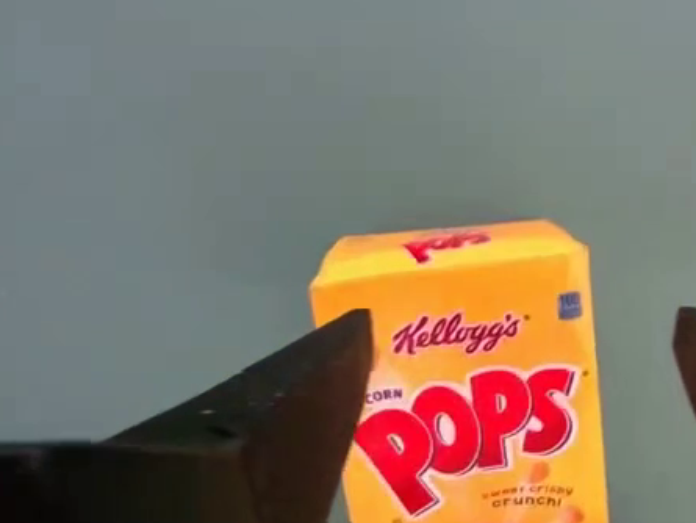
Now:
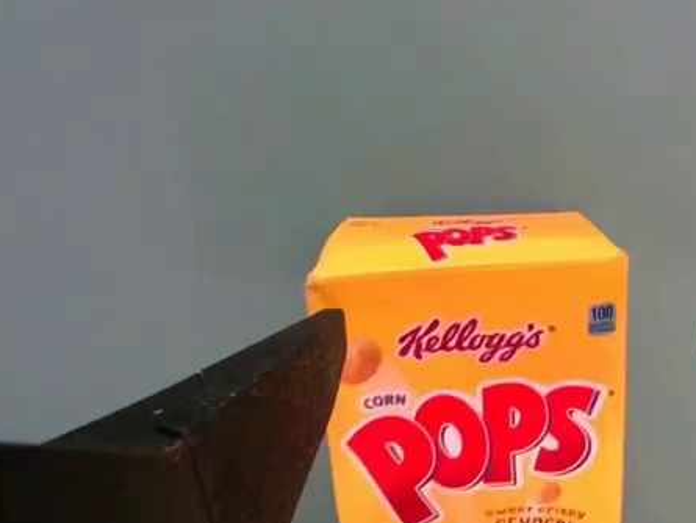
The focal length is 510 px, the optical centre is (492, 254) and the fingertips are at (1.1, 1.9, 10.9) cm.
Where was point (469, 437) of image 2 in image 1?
[462, 424]
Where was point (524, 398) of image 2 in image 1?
[508, 384]
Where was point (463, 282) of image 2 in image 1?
[447, 281]
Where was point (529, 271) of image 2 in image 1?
[503, 268]
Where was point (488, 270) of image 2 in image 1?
[468, 269]
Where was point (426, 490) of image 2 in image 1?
[426, 478]
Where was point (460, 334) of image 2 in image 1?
[447, 328]
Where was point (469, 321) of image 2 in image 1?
[454, 316]
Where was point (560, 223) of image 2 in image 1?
[529, 226]
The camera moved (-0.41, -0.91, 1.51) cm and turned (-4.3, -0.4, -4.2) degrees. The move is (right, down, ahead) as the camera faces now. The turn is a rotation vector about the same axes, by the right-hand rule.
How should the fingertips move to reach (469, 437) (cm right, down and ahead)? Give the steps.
In image 1: (462, 424)
Lens distortion: small
Corrected for the turn = (462, 424) rotated by (4.3, 0.4, 4.2) degrees = (455, 380)
Parallax in y = 380 - 437 = -57 px
Pixels from centre = 380 - 254 = 126 px
Depth = (focal length × move down - pixels from centre × move ahead) / parallax = (510 × (-0.91) - 126 × 1.51) / (-57) = (-464.1 - 190.26) / (-57) = -654.36 / (-57) = 11.5 cm
Right of the camera = (x - centre x) × depth / focal length = (469 - 492) × 11.5 / 510 = -0.5 cm
Down from the camera = (y - centre y) × depth / focal length = (437 - 254) × 11.5 / 510 = 4.1 cm
Offset = (right, down, depth) - fingertips = (-0.5, 4.1, 11.5) - (1.1, 1.9, 10.9) = (-1.6, 2.2, 0.6) cm
Would closing now pinch that exact spot? no
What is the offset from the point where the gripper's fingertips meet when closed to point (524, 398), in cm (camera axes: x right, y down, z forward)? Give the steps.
In image 1: (508, 384)
Lens distortion: small
Corrected for the turn = (508, 384) rotated by (4.3, 0.4, 4.2) degrees = (503, 345)
Parallax in y = 345 - 398 = -53 px
Pixels from centre = 345 - 254 = 91 px
Depth = (focal length × move down - pixels from centre × move ahead) / parallax = (510 × (-0.91) - 91 × 1.51) / (-53) = (-464.1 - 137.41) / (-53) = -601.51 / (-53) = 11.3 cm
Right of the camera = (x - centre x) × depth / focal length = (524 - 492) × 11.3 / 510 = 0.7 cm
Down from the camera = (y - centre y) × depth / focal length = (398 - 254) × 11.3 / 510 = 3.2 cm
Offset = (right, down, depth) - fingertips = (0.7, 3.2, 11.3) - (1.1, 1.9, 10.9) = (-0.4, 1.3, 0.4) cm
Would closing now pinch that exact spot? maybe
